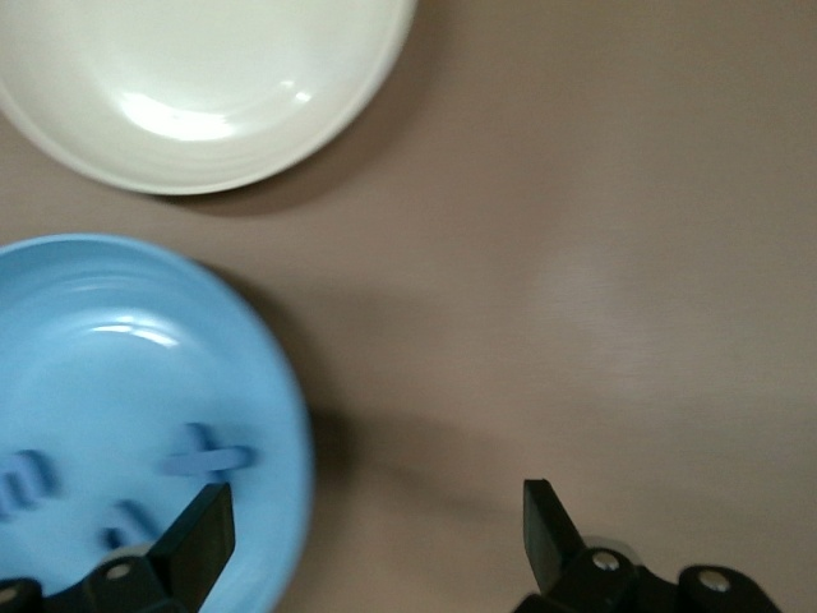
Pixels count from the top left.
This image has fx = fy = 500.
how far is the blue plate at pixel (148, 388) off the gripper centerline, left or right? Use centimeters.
11.0 cm to the left

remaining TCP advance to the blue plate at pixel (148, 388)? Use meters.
0.066 m

